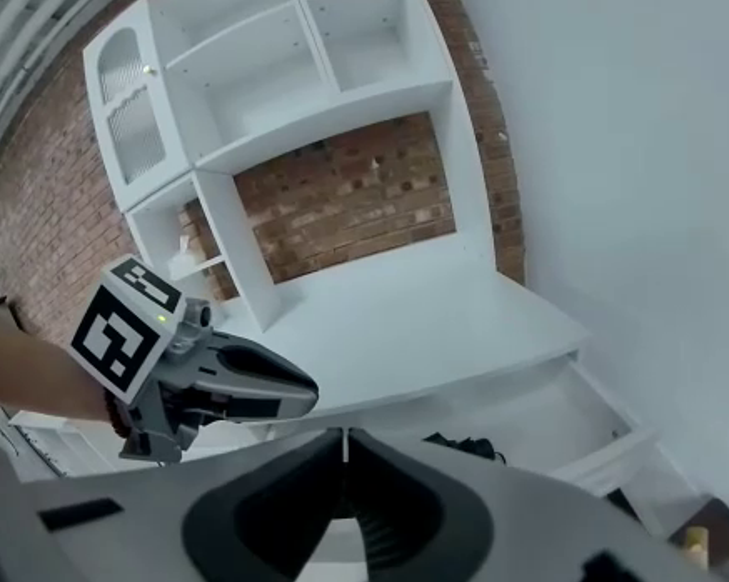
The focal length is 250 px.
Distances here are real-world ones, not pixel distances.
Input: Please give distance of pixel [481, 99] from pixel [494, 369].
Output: It comes to 97.8cm.
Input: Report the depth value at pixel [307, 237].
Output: 94.5cm from the camera.
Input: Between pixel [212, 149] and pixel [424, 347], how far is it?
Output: Best guess: 82.9cm.
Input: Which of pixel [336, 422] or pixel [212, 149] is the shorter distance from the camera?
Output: It's pixel [336, 422].
